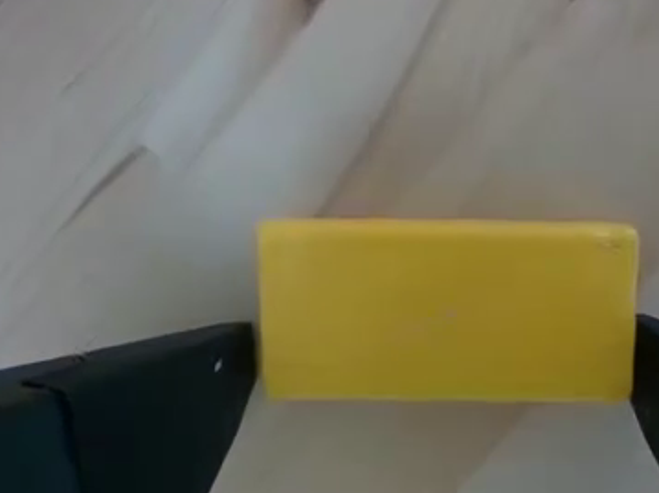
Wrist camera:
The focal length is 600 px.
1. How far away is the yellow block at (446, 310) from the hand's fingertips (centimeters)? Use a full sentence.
The gap from the gripper tips to the yellow block at (446, 310) is around 2.8 cm.
